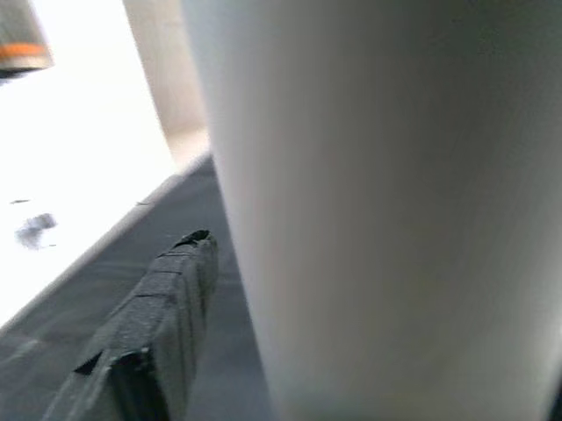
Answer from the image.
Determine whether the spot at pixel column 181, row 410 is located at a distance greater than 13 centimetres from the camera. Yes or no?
no

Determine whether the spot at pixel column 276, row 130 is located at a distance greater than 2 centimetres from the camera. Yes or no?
yes

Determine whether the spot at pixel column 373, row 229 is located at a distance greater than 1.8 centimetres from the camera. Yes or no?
yes

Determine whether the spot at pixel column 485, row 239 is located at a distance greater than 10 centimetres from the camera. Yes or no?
no

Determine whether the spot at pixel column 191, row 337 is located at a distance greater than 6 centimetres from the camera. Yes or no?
yes

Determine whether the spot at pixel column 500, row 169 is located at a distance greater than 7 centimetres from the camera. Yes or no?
no

